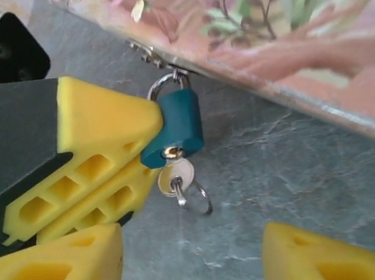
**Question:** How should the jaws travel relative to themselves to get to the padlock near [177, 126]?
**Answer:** 5 mm to the left, 12 mm up, 41 mm forward

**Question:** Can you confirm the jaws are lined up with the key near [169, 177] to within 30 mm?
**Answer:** yes

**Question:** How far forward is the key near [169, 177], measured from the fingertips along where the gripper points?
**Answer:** 41 mm

